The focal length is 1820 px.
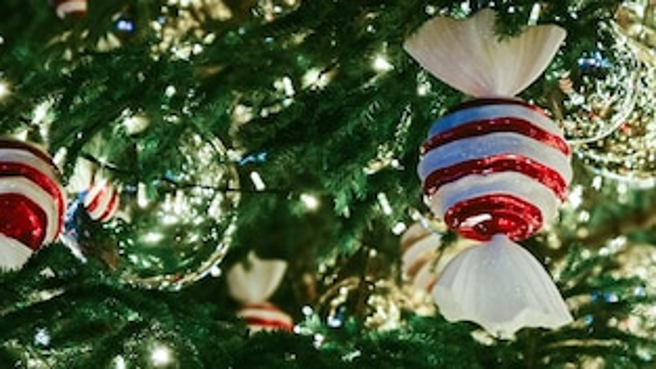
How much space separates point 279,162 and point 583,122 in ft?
1.60

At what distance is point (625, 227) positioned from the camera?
5.86 m

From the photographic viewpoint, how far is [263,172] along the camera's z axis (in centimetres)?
295

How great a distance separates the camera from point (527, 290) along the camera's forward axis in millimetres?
2610

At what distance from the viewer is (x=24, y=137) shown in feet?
10.1

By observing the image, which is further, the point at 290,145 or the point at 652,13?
the point at 652,13

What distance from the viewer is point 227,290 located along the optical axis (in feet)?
16.4

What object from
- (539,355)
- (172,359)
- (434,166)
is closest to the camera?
(434,166)

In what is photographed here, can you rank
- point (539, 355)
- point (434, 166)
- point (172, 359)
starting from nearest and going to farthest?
1. point (434, 166)
2. point (172, 359)
3. point (539, 355)

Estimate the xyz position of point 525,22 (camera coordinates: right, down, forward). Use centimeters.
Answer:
(28, -23, 262)

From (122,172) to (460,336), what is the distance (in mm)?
983

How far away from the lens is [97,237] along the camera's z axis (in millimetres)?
2727

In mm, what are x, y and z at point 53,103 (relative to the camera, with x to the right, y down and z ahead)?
(-449, -132, 3013)

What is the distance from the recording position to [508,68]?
8.74 ft

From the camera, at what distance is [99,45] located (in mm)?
4696

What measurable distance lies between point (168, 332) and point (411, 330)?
0.78 meters

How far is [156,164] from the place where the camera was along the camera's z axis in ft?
8.99

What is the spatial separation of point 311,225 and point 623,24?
2.61 m

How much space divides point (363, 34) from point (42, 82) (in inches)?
22.5

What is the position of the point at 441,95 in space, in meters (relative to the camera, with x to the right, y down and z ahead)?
(0.18, -0.14, 2.90)

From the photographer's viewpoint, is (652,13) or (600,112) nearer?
(600,112)

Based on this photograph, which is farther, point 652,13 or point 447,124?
point 652,13

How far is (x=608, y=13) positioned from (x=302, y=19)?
0.49 metres
